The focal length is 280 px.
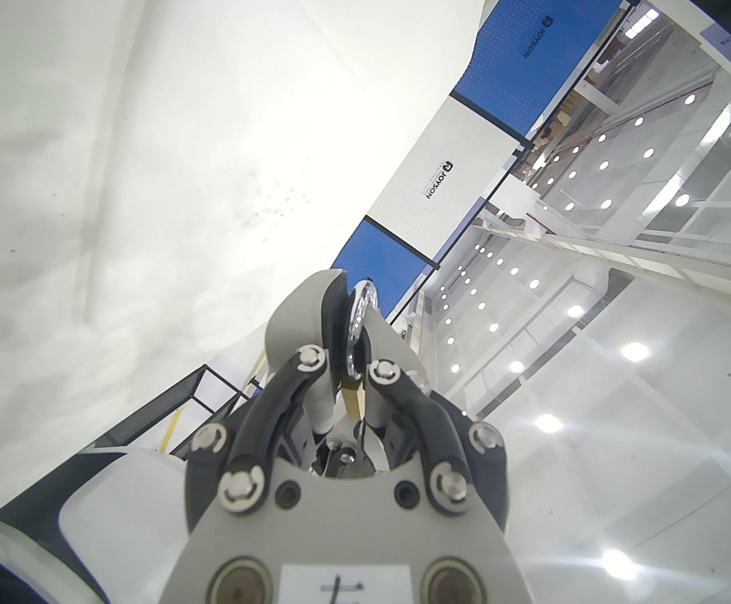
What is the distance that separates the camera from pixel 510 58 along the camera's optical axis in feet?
8.04

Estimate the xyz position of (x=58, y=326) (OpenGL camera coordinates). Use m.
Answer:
(-0.159, -0.012, -0.130)

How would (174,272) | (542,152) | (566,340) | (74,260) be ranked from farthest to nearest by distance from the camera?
(542,152)
(566,340)
(174,272)
(74,260)

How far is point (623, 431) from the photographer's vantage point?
216.50 inches

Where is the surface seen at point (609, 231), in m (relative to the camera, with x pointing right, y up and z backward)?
(6.507, 1.870, -7.397)

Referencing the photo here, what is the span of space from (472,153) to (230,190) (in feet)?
10.39

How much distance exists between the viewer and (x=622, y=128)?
28.110 ft

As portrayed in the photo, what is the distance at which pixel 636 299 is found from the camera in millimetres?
6625

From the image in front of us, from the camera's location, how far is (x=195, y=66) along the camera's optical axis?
0.349ft

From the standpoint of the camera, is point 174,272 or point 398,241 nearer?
point 174,272

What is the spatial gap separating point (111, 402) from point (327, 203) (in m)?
0.31

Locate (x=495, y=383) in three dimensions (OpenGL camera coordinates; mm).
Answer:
(3731, -2336, -8125)

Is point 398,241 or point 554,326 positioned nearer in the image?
point 398,241

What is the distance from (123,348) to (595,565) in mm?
8020

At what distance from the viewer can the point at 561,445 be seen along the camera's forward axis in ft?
21.00

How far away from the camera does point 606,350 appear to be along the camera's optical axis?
6.70 m

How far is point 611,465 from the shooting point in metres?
5.40

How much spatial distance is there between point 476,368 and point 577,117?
31.081 ft

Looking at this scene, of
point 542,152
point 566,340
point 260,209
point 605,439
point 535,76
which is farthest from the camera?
point 542,152

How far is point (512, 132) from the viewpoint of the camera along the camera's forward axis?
263.9cm

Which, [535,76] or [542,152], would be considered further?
[542,152]

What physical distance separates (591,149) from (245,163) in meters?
13.13

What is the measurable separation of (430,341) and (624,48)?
1163.2 cm
